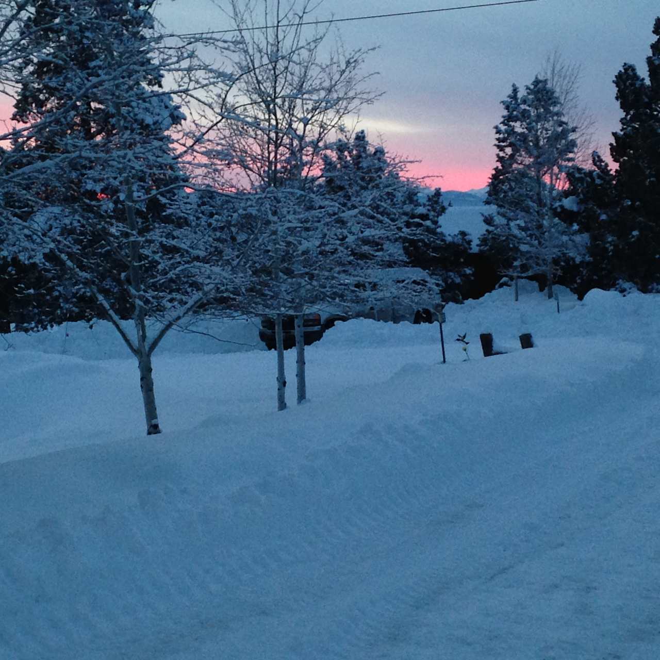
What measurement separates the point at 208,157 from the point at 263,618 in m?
5.43

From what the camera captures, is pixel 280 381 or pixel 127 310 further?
pixel 280 381

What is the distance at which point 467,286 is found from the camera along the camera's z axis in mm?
39938

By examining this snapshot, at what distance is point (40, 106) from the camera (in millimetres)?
8508

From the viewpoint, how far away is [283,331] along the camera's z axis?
89.5 feet

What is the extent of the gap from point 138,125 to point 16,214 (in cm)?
312

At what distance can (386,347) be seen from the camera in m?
24.5

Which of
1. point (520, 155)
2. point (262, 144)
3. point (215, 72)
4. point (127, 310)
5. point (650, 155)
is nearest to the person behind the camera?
point (215, 72)

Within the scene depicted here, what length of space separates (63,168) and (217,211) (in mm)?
2265

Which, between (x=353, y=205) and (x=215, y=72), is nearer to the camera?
(x=215, y=72)

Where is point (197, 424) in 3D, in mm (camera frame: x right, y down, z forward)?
(-2084, 1491, 11500)

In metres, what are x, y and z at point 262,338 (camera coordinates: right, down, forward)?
(-2.61, 0.33, 28.30)

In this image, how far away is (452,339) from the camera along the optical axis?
2553 cm

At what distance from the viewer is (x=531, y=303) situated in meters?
36.3

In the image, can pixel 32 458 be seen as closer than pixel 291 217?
Yes

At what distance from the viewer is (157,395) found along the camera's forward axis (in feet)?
54.3

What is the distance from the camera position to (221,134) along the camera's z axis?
11.7m

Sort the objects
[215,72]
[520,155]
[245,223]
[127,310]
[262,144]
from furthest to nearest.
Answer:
1. [520,155]
2. [262,144]
3. [127,310]
4. [245,223]
5. [215,72]

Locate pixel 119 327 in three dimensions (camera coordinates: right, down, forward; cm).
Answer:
(-272, -3, 941)

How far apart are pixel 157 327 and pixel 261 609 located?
2513cm

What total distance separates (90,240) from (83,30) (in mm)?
3068

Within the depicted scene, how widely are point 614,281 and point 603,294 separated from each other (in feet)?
34.3

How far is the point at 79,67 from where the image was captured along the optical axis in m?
9.83
